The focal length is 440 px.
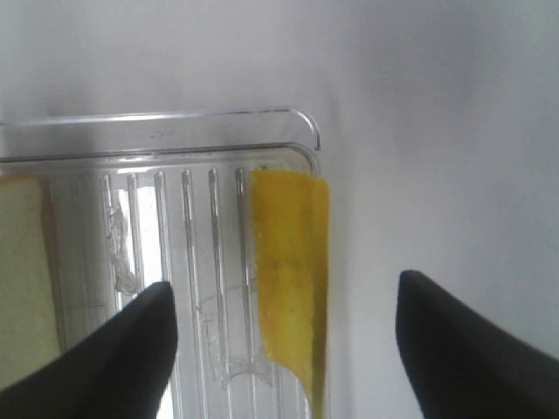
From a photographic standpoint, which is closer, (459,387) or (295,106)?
(459,387)

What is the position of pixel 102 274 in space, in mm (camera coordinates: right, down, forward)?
(-76, 35, 190)

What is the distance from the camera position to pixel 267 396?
0.653 feet

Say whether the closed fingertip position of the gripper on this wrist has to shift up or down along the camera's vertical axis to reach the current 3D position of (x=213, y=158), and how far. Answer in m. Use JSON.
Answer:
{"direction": "up", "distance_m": 0.046}

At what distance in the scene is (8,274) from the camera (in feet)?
0.504

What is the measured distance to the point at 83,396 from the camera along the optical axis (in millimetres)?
69

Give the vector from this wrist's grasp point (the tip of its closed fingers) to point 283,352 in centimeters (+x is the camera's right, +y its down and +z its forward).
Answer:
(0.2, 3.5, 6.3)

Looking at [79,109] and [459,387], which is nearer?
[459,387]

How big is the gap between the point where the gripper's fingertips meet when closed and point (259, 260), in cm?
6.8

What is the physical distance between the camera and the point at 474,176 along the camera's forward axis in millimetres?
192

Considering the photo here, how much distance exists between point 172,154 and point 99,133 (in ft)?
0.101

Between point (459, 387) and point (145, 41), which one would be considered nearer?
point (459, 387)

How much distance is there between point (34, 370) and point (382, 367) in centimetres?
14.3

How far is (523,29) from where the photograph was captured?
186mm

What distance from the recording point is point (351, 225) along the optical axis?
0.192 m

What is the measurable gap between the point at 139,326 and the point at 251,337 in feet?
0.364

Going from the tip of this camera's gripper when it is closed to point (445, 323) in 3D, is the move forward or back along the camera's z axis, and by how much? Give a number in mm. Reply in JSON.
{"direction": "back", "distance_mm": 30}

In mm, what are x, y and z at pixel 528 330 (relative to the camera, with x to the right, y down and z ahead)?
(113, 62, 201)

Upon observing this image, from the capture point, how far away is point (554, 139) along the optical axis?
0.192m

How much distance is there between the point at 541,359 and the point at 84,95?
178 mm

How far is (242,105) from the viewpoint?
18.5 cm

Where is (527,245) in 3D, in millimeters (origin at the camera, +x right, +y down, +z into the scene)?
(111, 23, 196)

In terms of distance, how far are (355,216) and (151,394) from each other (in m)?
0.118

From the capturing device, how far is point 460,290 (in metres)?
0.197

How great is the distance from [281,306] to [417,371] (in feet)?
0.256
